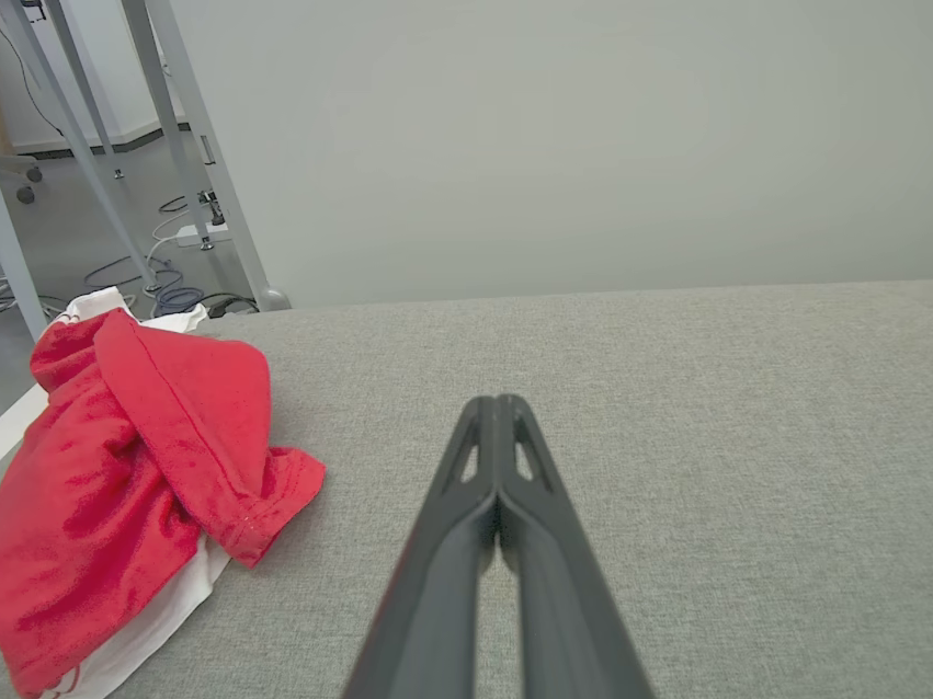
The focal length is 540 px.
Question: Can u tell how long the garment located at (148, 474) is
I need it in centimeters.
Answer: around 17.6 cm

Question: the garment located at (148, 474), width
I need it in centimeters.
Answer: Somewhere near 12.1 cm.

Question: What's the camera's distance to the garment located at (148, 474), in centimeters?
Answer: The depth is 25.0 cm.

